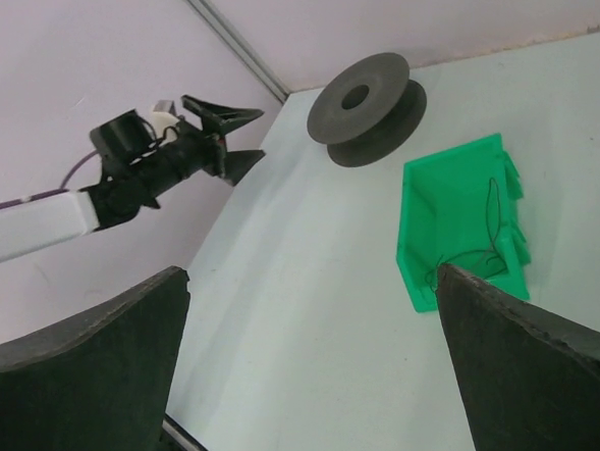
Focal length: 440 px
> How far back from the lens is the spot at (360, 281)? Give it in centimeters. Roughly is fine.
about 60 cm
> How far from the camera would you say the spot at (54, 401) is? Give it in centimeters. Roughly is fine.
about 7 cm
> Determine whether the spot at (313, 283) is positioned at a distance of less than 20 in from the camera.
nope
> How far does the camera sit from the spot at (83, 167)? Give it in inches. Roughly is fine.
about 32 in
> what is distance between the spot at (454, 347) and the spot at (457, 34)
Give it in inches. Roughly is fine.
about 28 in
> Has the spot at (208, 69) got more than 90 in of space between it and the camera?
nope
